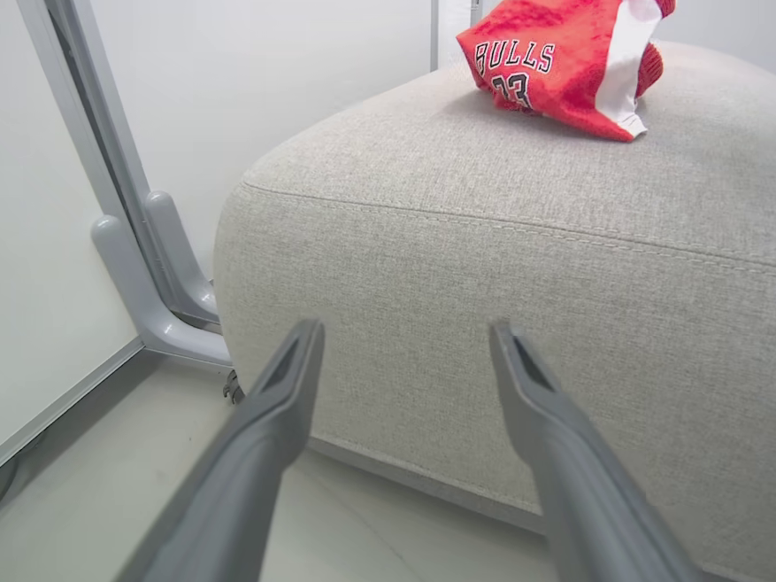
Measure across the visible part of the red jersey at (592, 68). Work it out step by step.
Physical span ≈ 13.3 cm
Edges: (470, 68), (663, 68)
Span in pixels = 663 - 470 = 193 px
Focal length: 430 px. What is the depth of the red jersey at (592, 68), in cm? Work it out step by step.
Depth = focal length × physical span / span in pixels = 430 × 13.3 / 193 = 29.6 cm
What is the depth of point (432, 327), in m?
0.269
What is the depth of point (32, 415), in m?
0.454
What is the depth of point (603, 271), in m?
0.227
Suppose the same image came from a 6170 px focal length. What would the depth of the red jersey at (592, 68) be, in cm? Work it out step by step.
Depth = focal length × physical span / span in pixels = 6170 × 13.3 / 193 = 425.2 cm
